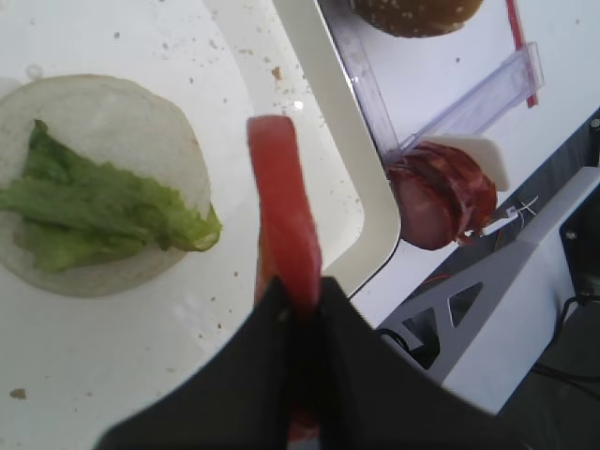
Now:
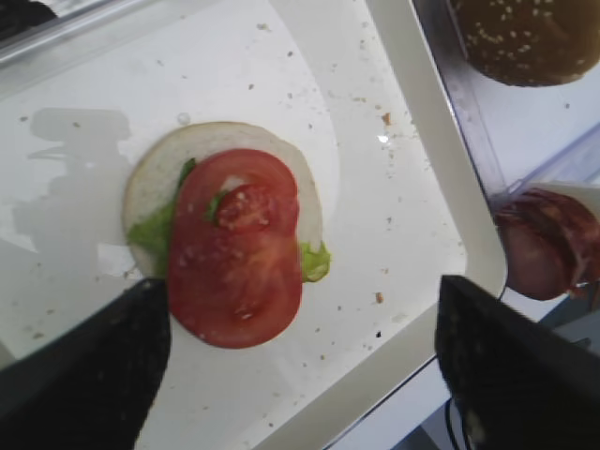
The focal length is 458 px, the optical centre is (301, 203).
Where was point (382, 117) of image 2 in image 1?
[272, 71]
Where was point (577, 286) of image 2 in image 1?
[465, 234]
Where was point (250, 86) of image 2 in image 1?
[116, 35]
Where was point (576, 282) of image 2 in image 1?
[462, 230]
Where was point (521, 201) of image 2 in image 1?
[412, 155]
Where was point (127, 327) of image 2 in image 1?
on the gripper
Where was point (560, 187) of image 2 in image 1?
[448, 140]
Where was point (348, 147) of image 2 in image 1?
[236, 104]
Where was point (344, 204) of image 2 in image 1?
[235, 165]
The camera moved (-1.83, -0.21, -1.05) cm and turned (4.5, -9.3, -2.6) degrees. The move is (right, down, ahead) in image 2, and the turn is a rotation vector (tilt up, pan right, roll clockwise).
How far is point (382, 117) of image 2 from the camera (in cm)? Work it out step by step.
Same point in image 1: (272, 71)
Lens distortion: small
With the camera's turn undone = (272, 71) rotated by (-4.5, 9.3, 2.6) degrees = (352, 109)
Parallax in x = 352 - 382 = -30 px
Pixels from centre = 352 - 301 = 51 px
Depth = (focal length × move right - pixels from centre × move ahead) / parallax = (458 × (-1.83) - 51 × (-1.05)) / (-30) = (-838.14 - (-53.55)) / (-30) = -784.59 / (-30) = 26.2 cm
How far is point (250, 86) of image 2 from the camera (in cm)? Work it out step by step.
Same point in image 1: (116, 35)
Lens distortion: small
With the camera's turn undone = (116, 35) rotated by (-4.5, 9.3, 2.6) degrees = (208, 76)
Parallax in x = 208 - 250 = -42 px
Pixels from centre = 208 - 301 = -93 px
Depth = (focal length × move right - pixels from centre × move ahead) / parallax = (458 × (-1.83) - (-93) × (-1.05)) / (-42) = (-838.14 - 97.65) / (-42) = -935.79 / (-42) = 22.3 cm
